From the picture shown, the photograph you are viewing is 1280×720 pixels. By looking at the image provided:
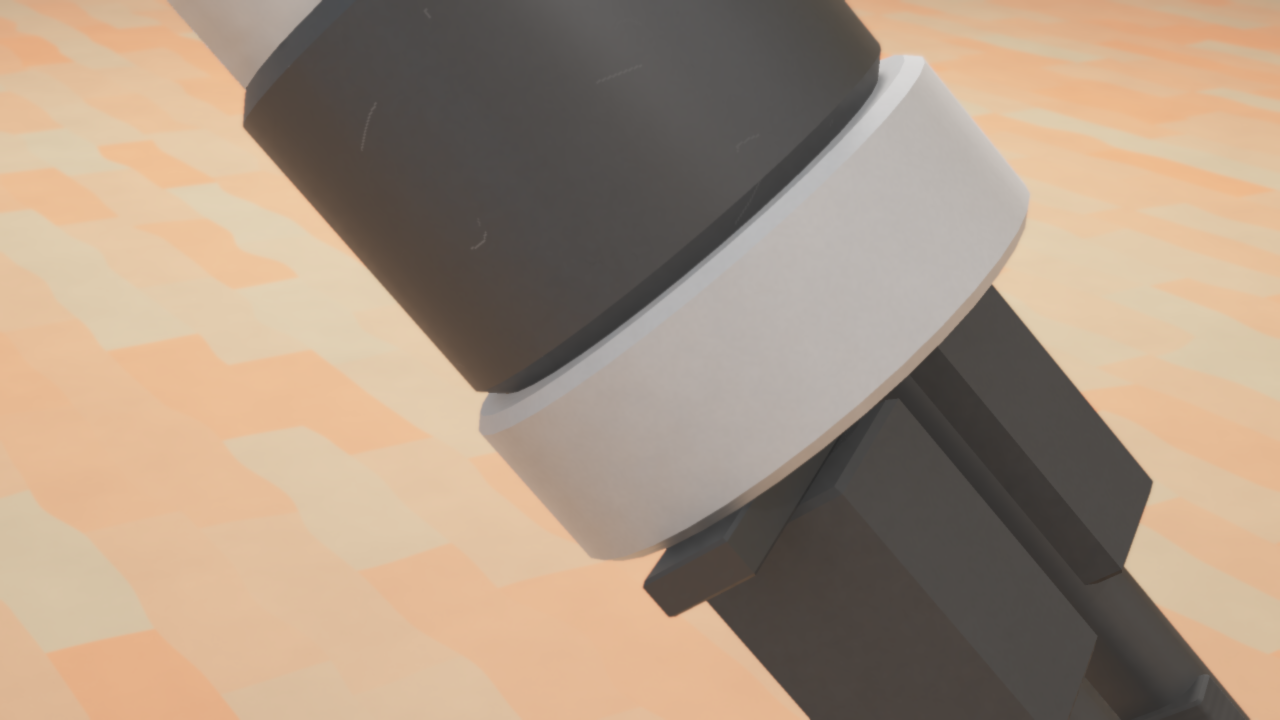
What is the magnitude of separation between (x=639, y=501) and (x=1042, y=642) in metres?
0.056

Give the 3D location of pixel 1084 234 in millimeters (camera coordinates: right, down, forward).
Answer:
(290, -82, 1184)

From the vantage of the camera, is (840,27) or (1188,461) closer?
(840,27)

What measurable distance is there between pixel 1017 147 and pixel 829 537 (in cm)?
122.3

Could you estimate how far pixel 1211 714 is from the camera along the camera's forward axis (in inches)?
10.09

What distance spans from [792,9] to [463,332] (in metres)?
0.056

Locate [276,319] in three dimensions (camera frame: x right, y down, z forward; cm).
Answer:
(-19.9, -2.2, 99.5)

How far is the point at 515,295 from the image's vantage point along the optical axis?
0.216 metres

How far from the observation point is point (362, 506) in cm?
77.6

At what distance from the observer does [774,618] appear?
234 mm

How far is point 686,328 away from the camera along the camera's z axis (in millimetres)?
209

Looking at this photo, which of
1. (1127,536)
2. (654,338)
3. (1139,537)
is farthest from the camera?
(1139,537)

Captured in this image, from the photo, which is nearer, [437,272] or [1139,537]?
[437,272]

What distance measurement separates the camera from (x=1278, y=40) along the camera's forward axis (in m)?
1.854

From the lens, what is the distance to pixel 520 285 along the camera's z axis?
0.706 feet

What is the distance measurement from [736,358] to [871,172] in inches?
1.07

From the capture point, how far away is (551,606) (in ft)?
2.285

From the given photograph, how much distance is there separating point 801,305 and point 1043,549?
0.069 metres

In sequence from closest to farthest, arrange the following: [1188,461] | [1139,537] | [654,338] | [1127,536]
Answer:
[654,338] → [1127,536] → [1139,537] → [1188,461]

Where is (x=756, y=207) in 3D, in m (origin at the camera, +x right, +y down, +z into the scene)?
(0.014, -0.018, 0.213)

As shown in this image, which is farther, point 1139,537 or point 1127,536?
point 1139,537

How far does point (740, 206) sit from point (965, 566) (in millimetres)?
56

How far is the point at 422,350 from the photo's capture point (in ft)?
3.133
